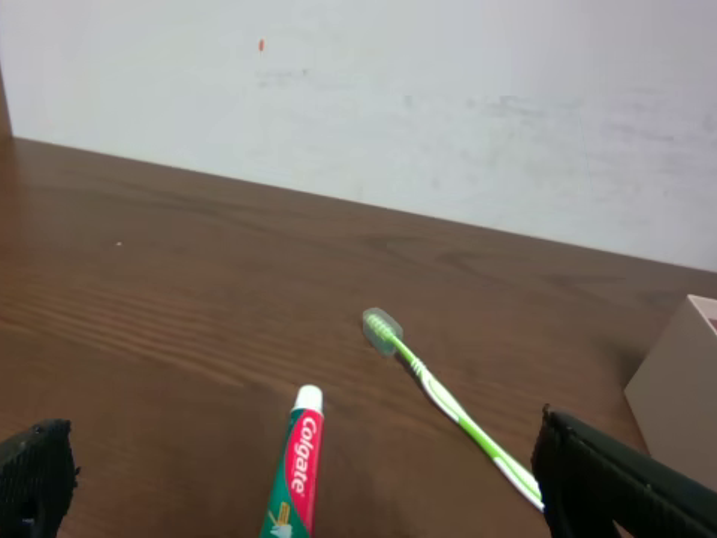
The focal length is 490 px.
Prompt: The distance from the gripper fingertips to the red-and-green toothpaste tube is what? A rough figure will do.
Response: around 17 centimeters

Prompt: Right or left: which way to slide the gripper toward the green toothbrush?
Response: right

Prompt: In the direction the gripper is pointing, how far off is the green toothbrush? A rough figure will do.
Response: around 24 centimeters

